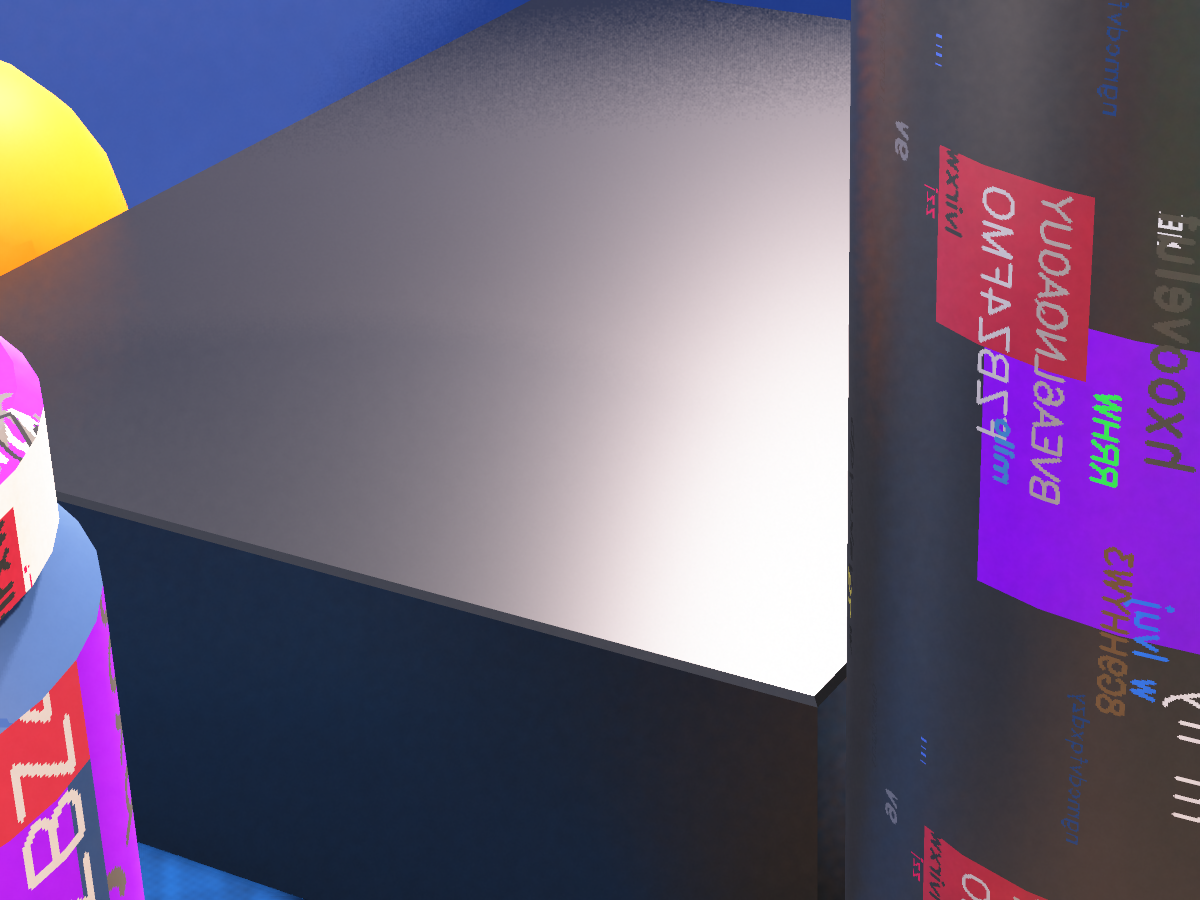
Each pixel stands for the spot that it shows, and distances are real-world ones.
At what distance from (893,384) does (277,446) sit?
138 millimetres

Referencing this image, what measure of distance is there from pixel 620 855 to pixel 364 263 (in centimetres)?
12.5

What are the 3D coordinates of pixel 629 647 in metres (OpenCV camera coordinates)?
(0.003, 0.023, 0.311)

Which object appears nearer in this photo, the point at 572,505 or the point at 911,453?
the point at 911,453

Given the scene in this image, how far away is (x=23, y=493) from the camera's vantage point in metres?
0.23

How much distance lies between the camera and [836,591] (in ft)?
1.05

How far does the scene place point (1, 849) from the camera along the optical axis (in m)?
0.23

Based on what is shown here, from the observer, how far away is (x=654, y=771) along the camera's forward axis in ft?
1.04

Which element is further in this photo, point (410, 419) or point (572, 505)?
point (410, 419)

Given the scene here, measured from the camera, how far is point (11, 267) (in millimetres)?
428

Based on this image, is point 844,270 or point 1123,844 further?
point 844,270

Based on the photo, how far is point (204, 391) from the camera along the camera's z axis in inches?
14.82

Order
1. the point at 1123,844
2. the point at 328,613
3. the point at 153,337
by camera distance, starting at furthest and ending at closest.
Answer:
1. the point at 153,337
2. the point at 328,613
3. the point at 1123,844

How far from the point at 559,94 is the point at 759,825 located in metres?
0.20

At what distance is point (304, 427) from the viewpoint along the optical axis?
1.198 ft

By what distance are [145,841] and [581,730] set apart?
8.0 cm

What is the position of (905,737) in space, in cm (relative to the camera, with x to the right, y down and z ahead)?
(2.8, 2.7, 25.3)

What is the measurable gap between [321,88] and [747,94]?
21.5cm

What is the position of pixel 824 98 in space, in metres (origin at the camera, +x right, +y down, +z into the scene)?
(0.039, -0.061, 0.476)

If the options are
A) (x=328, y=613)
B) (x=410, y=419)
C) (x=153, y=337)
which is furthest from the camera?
(x=153, y=337)

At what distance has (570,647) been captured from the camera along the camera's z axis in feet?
1.03

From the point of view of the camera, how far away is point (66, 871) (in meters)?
0.23

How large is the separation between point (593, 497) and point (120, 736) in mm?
106
